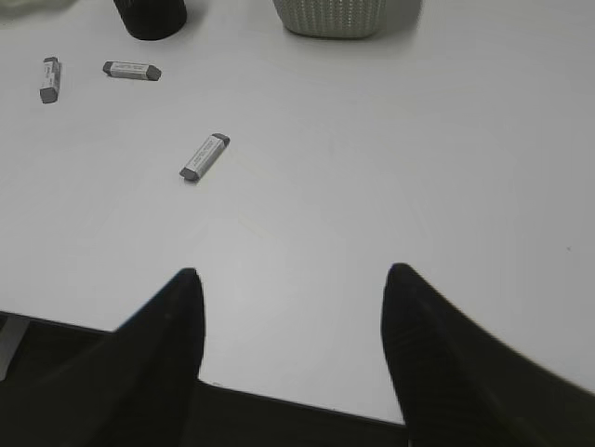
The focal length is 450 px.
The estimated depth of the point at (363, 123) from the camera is 465 mm.
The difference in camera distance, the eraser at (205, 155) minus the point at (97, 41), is -116 mm.
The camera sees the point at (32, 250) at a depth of 419 mm.
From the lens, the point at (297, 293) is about 379 mm away.
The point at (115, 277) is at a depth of 399 mm.
